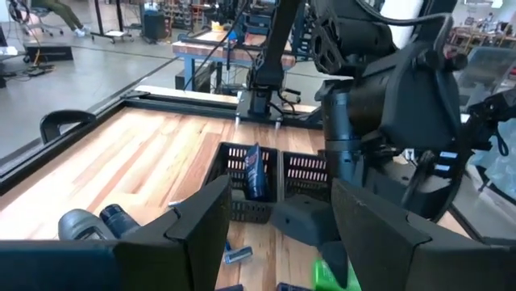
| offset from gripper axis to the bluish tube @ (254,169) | left: 2.0 centimetres; down: 12.7 centimetres |
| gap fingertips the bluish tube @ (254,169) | 32.6 centimetres |
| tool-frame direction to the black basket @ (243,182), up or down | down |
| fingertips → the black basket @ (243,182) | 36.4 centimetres |
